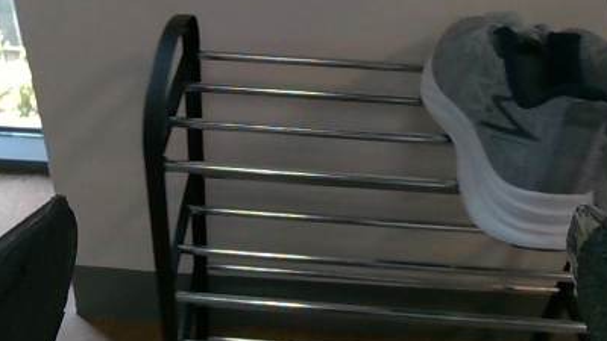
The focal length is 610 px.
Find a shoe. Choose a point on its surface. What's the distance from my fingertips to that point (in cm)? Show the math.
Where the fingertips would meet: at (313, 218), depth ~ 10.2 cm
Shoe: at (503, 87), depth ~ 37.0 cm
Forward = object depth - fingertip depth = 37.0 - 10.2 = 26.8 cm
Right of the fingertips ~ 13.9 cm
Down from the fingertips ~ -2.4 cm
Total distance = sqrt(forward**2 + right**2 + down**2) = sqrt(26.8**2 + 13.9**2 + (-2.4)**2) = 30.3 cm
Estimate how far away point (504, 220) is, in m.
0.372
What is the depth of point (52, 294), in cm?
9.0
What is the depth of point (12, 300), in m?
0.079
